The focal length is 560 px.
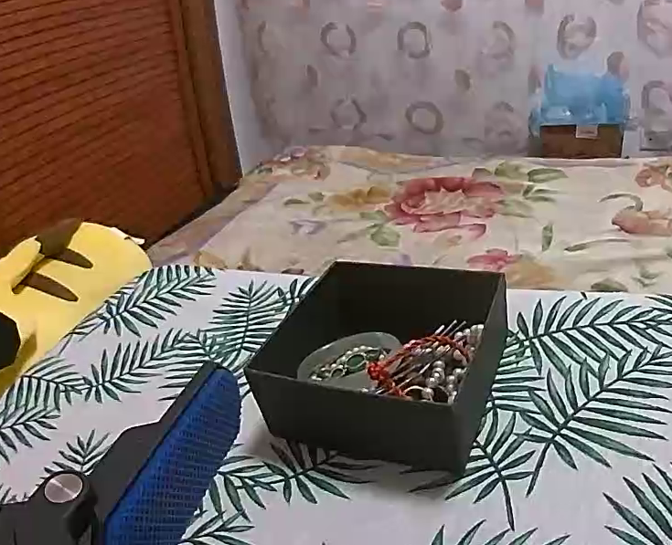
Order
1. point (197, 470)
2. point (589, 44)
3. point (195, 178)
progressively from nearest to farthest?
1. point (197, 470)
2. point (195, 178)
3. point (589, 44)

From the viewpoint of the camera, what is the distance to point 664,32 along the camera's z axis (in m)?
1.668

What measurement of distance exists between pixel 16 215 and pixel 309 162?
0.843 m

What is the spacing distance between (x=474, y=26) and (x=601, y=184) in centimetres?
103.7

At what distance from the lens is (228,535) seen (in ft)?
0.947

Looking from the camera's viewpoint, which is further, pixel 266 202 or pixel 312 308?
pixel 266 202

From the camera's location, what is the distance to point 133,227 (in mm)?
1284

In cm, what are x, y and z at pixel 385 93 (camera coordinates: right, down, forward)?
(18.7, -72.6, 221.0)

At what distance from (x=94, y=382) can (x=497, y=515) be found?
329mm

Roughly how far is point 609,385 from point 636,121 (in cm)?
192.9

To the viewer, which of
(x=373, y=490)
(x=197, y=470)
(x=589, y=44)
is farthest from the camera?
(x=589, y=44)

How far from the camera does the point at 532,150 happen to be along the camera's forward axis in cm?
199.5

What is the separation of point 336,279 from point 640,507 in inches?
10.15

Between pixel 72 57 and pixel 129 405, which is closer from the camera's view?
pixel 129 405

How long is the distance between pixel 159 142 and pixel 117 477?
53.83 inches

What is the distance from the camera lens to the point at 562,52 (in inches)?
74.02

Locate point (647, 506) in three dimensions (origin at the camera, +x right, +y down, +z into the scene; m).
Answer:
(0.151, 0.126, 0.240)

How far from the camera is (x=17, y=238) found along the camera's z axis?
96.2 cm

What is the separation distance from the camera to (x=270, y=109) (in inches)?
95.78

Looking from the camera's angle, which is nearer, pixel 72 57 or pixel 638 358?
pixel 638 358

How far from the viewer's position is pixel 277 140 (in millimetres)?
2496

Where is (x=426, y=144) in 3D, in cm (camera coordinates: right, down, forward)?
(36.5, -52.5, 225.2)

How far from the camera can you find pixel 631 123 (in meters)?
1.877
